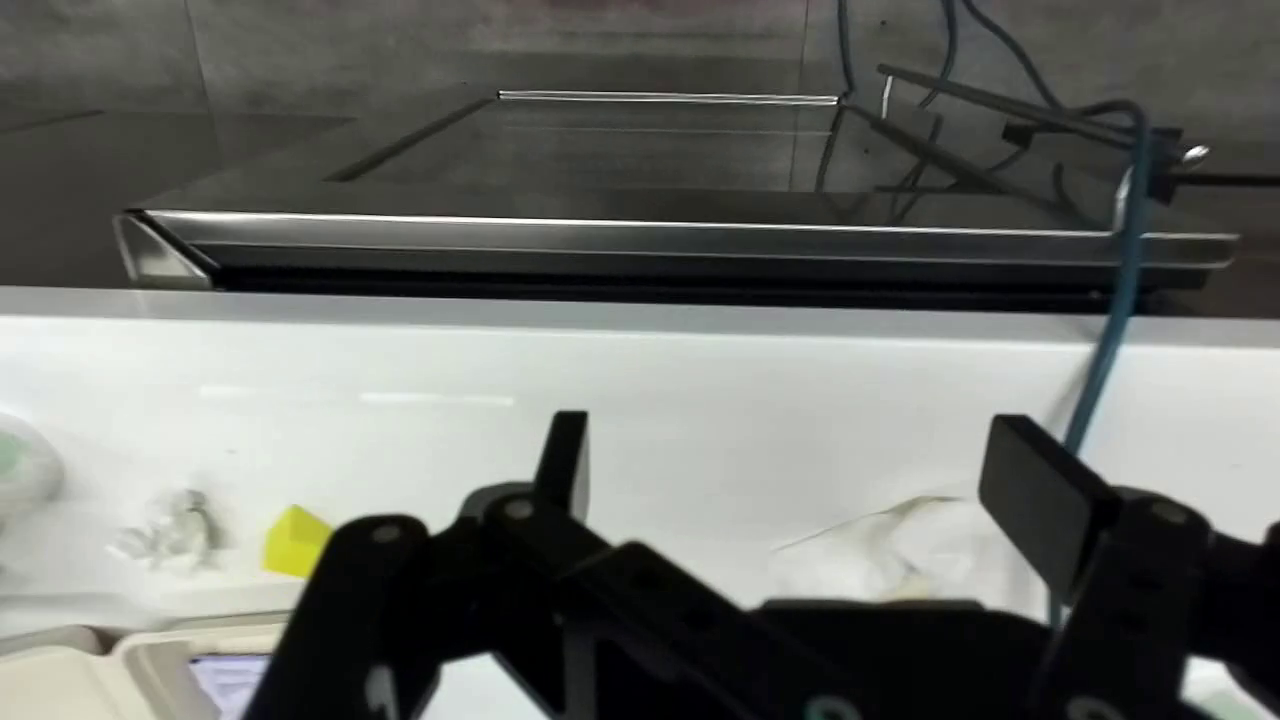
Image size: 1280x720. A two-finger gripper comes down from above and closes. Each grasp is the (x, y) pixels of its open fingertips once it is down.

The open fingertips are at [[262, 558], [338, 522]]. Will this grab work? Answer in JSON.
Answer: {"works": true}

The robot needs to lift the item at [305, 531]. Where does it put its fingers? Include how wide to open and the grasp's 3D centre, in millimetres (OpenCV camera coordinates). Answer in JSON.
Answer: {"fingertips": [[258, 517], [333, 556]], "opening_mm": 46, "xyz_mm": [-198, 99, 417]}

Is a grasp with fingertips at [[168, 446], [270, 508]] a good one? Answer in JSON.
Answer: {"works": false, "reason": "misses"}

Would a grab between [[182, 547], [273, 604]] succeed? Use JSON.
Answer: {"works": false, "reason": "finger_hits_object"}

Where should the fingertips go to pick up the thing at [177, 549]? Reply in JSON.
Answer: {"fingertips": [[129, 495], [226, 557]]}

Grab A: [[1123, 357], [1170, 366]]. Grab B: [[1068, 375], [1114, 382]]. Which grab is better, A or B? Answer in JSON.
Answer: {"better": "B", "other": "misses"}

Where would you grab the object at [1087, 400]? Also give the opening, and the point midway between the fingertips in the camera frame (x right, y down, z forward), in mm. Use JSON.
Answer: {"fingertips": [[1057, 382], [1113, 392]], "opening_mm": 29, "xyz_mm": [221, 12, 368]}

